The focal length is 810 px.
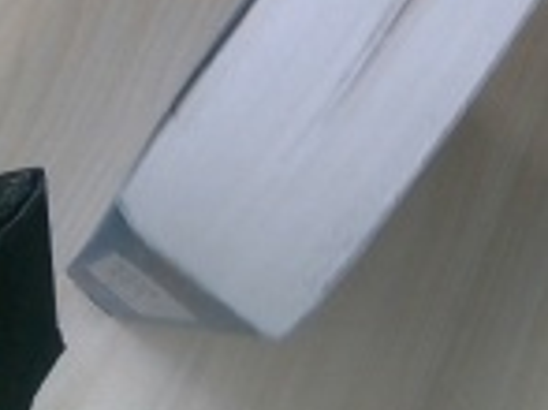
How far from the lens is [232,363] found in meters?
0.331

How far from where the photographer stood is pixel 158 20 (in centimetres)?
38.3

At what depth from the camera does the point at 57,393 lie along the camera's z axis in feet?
1.068

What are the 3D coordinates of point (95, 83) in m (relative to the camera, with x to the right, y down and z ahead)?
(-0.083, -0.056, 0.371)

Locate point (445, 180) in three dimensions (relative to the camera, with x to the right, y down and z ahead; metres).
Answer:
(0.075, -0.011, 0.358)

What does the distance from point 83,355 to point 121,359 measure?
15 millimetres

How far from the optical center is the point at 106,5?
38.5cm

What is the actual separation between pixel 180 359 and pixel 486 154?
16.1cm

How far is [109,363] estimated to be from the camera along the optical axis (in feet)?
1.083

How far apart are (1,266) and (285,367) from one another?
26.2cm

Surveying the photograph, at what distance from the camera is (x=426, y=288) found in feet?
1.122

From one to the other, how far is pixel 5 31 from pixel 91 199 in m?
0.098

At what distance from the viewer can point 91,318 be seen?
0.336 meters

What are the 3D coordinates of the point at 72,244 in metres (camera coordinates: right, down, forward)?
(-0.087, 0.017, 0.346)

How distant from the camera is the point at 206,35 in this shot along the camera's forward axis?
14.98 inches

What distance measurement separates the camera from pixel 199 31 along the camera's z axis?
1.251 ft
